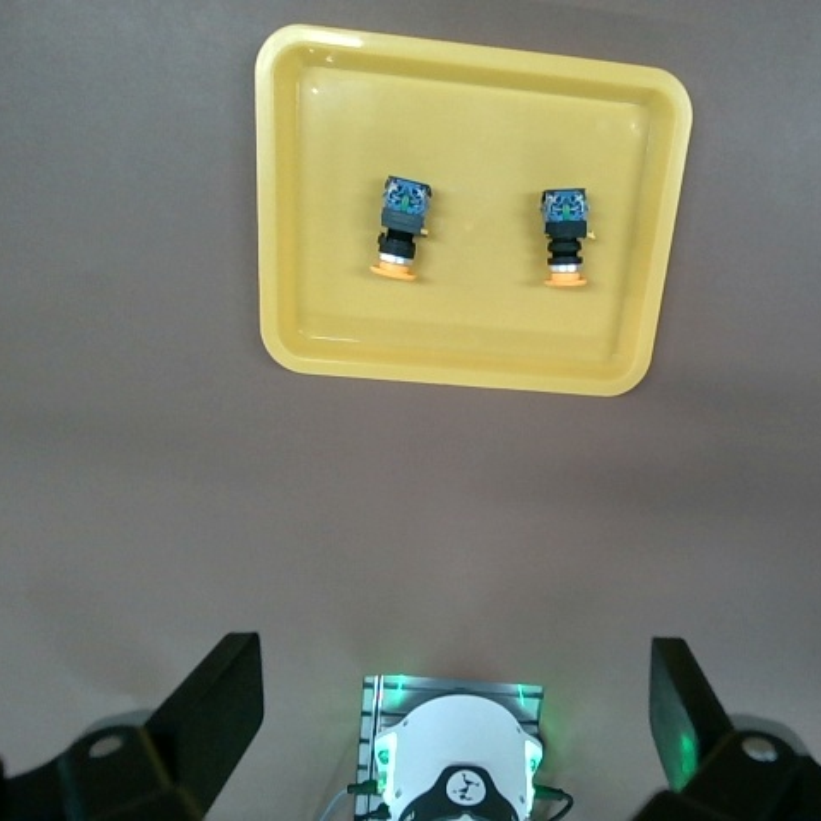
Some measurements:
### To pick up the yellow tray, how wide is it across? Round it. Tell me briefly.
Roughly 33 cm.

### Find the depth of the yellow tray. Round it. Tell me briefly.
Maybe 53 cm.

